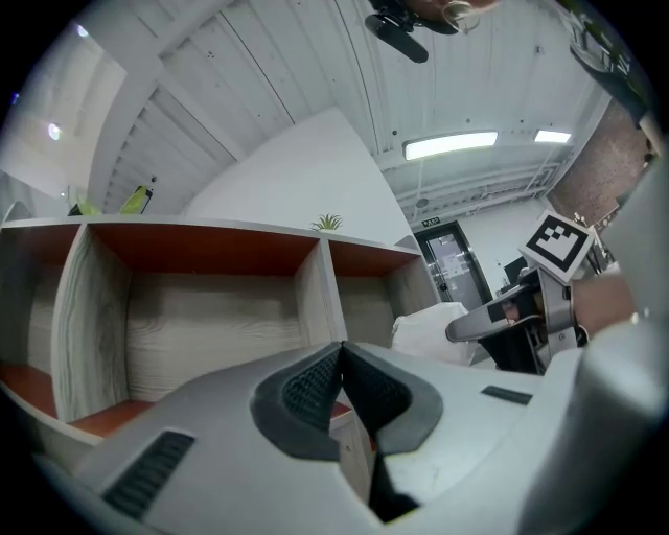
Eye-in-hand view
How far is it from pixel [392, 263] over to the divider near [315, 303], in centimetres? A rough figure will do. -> approx 22 centimetres
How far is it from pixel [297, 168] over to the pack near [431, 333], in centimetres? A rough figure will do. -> approx 103 centimetres
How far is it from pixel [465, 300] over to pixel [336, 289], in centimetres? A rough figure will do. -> approx 349 centimetres
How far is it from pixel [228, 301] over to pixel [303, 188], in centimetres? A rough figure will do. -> approx 71 centimetres
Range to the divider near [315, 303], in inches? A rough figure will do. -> 8 inches, roughly.
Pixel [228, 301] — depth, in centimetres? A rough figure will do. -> 23 centimetres.
